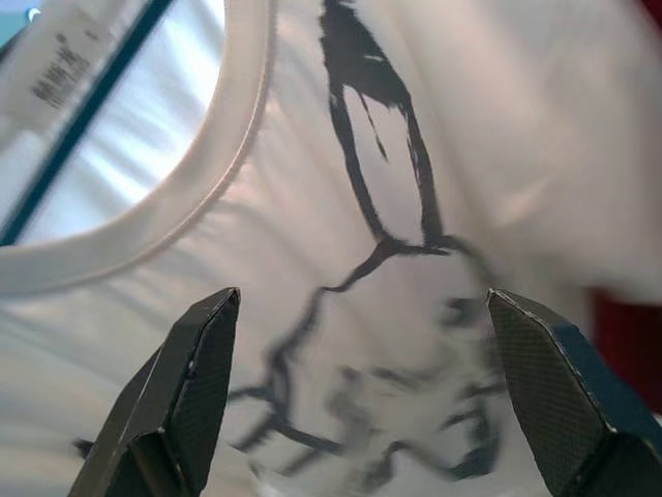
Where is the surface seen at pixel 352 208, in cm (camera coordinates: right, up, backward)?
(1.1, 2.1, -24.5)

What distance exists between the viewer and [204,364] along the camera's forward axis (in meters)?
0.08

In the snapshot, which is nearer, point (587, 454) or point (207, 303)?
point (587, 454)

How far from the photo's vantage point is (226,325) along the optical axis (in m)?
0.10

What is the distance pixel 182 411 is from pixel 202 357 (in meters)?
0.01

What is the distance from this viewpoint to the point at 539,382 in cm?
8.7

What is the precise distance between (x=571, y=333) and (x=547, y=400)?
15 millimetres

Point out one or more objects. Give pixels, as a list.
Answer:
- teal hanger (92,103)

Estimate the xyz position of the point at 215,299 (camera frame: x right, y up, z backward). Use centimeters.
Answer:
(-2.9, -1.4, -10.1)

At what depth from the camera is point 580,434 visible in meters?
0.07

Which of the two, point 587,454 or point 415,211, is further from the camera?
point 415,211

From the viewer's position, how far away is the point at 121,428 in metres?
0.07

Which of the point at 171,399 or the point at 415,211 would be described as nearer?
the point at 171,399

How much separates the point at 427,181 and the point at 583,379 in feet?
0.57

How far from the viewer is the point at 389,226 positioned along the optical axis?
0.24m

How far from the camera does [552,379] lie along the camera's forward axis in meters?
0.08

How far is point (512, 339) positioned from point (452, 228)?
0.516 ft

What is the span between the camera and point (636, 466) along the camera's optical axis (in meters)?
0.07
